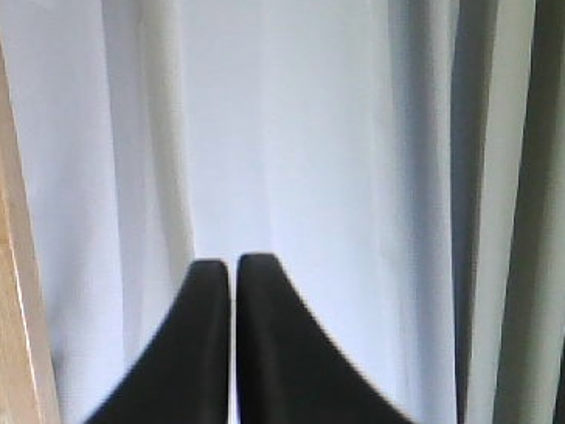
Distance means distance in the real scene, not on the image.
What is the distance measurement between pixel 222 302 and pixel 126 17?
742mm

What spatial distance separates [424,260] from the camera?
3.272ft

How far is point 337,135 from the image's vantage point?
829 millimetres

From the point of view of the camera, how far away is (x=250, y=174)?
33.01 inches

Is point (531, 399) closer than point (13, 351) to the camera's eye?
No

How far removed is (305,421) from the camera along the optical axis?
7.7cm

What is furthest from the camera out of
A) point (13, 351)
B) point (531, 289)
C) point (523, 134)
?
point (531, 289)

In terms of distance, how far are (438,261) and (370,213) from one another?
177 millimetres

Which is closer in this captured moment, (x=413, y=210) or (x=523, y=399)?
(x=413, y=210)

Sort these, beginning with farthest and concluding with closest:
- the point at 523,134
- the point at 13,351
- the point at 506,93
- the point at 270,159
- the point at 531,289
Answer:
the point at 531,289 → the point at 523,134 → the point at 506,93 → the point at 270,159 → the point at 13,351

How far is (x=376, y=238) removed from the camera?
86.6cm

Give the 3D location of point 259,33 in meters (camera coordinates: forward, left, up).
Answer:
(0.795, 0.023, 0.187)

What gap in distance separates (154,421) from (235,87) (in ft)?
2.423

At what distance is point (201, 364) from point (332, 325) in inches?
32.33

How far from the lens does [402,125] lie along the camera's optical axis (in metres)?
0.908

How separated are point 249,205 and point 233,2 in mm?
221

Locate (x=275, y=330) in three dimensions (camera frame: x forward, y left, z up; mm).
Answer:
(96, 1, -14)

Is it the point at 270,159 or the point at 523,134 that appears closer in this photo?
the point at 270,159

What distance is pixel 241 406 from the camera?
0.119 meters

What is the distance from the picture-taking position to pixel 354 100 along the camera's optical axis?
32.08 inches

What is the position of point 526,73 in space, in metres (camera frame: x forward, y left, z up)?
(0.920, -0.287, 0.164)

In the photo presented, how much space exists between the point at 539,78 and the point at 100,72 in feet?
1.736

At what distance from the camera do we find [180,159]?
0.770m
